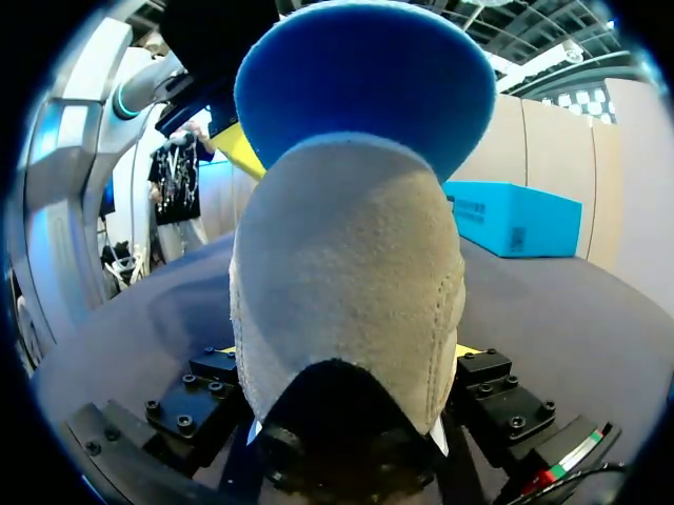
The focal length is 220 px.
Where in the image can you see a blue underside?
(363, 85)

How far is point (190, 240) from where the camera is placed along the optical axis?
1317 millimetres

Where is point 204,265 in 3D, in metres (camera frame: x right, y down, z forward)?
(-0.250, 0.012, 0.319)

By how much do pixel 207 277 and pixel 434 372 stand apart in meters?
0.319

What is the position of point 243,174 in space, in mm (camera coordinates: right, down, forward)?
(-1006, -791, 1789)

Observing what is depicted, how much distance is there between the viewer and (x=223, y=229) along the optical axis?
6.408ft

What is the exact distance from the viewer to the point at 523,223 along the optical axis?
328 mm

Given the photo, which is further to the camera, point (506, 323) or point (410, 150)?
point (506, 323)

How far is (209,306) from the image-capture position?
0.656 feet

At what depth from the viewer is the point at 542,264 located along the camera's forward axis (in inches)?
12.18

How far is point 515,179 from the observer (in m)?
1.464

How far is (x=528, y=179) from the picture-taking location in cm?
142.1

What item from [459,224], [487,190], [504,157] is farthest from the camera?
[504,157]

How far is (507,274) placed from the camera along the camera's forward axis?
280mm

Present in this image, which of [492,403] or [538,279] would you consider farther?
[538,279]

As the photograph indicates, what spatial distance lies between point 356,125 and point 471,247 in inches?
17.21

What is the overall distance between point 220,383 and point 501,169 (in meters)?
2.114

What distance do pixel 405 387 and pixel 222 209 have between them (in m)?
2.292
